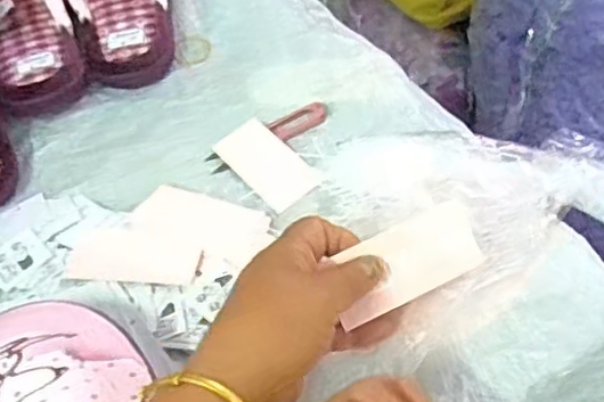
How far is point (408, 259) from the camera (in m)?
0.410
